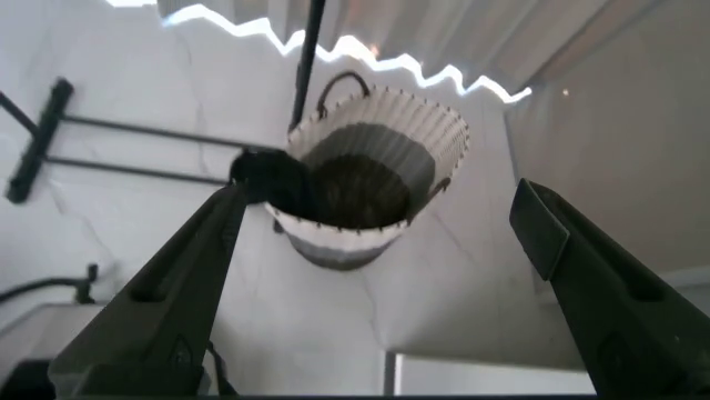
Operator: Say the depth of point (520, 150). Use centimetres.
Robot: roughly 148.3 centimetres
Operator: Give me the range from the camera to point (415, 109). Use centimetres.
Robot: roughly 90.6 centimetres
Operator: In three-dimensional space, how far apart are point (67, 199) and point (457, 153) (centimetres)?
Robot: roughly 107.8 centimetres
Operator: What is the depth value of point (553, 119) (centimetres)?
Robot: roughly 136.7 centimetres
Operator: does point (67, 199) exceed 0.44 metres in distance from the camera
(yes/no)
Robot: yes
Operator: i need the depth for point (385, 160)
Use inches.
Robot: roughly 43.4 inches
